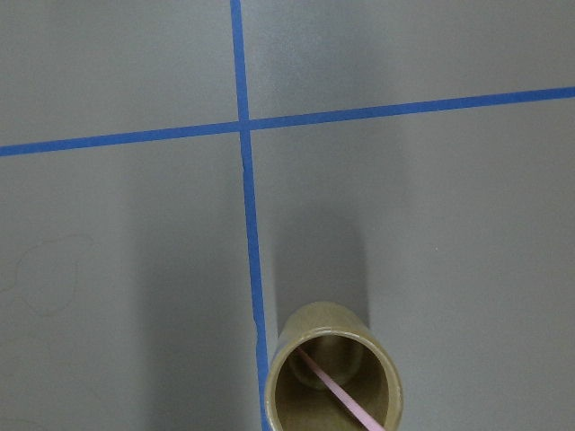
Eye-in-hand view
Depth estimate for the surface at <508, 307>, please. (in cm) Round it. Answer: 37 cm
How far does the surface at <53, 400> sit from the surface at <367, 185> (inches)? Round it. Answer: 14 in
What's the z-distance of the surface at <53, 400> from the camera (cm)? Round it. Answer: 38 cm
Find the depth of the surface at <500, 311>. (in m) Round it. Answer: 0.37 m
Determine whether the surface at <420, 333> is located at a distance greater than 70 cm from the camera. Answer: No
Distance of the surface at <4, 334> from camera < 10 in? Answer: No
